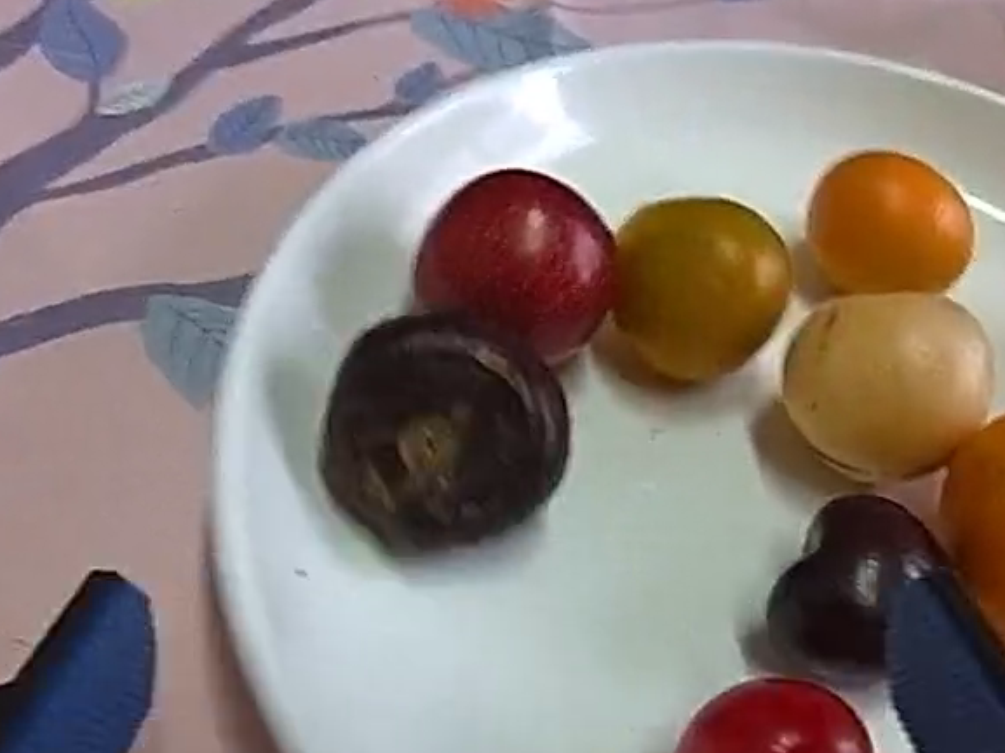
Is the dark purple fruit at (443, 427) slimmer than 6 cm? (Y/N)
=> Y
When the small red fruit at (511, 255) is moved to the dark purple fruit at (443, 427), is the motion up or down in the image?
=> down
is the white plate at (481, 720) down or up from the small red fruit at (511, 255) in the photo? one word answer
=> down
